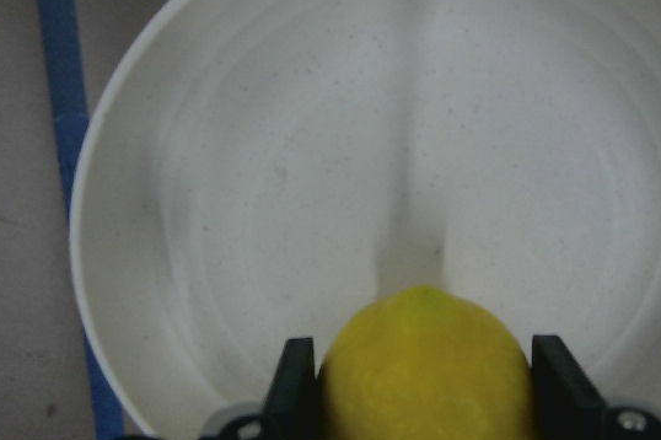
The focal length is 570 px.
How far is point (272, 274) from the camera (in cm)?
17.8
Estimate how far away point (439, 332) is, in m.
0.133
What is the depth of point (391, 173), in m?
0.169
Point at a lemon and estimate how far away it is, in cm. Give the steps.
Location: (424, 375)
Edge pixels: (321, 370), (528, 370)
Size in pixels = 528 - 321 = 207 px
Physical size ≈ 5.0 cm
Distance from the camera = focal length · physical size / size in pixels = 570 · 5.0 / 207 = 13.8 cm
